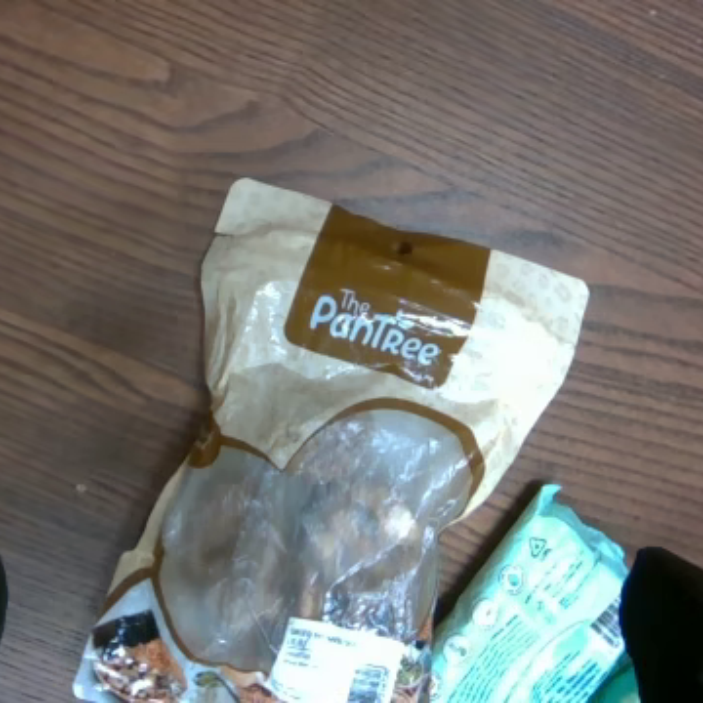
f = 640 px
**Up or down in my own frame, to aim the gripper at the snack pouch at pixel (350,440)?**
down

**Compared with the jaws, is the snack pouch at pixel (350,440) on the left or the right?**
right

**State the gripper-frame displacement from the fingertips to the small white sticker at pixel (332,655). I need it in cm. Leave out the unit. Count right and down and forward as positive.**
1.2, 14.4, 10.0

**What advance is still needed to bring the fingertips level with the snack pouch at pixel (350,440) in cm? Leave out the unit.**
13.7

